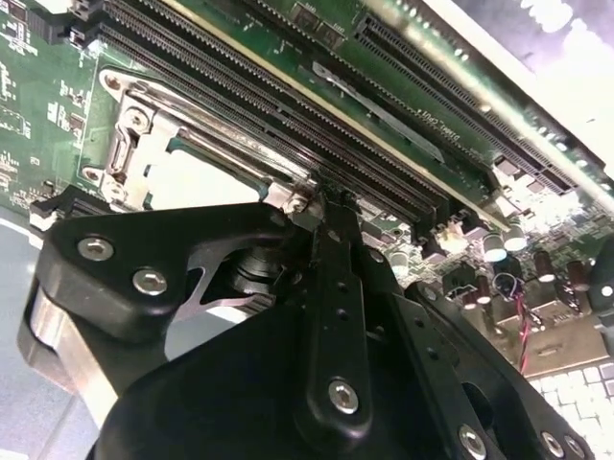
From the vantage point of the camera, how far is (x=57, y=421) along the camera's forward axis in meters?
0.173

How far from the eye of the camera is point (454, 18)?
4.0 cm

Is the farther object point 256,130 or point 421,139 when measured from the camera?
point 256,130

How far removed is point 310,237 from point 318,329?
52mm

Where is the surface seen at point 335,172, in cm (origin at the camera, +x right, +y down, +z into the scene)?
(1.2, -2.2, 14.6)

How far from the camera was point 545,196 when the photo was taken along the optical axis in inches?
5.53

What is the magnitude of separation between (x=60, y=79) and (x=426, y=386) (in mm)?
155

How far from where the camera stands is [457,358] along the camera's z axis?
0.318ft

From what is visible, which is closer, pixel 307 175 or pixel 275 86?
pixel 275 86

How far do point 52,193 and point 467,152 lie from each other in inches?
7.52

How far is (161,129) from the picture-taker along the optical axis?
13.9cm

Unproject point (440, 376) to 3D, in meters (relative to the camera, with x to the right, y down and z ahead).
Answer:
(0.027, 0.029, 0.075)

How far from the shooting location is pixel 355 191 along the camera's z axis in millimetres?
152

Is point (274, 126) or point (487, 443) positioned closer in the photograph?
point (487, 443)

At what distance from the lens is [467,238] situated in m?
0.139

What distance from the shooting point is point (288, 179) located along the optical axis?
15.3cm

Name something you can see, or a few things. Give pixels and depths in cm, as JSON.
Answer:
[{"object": "cpu", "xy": [192, 187], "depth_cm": 15.7}, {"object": "cover", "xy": [125, 145], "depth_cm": 14.8}]

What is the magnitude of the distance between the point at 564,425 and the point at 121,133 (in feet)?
0.531
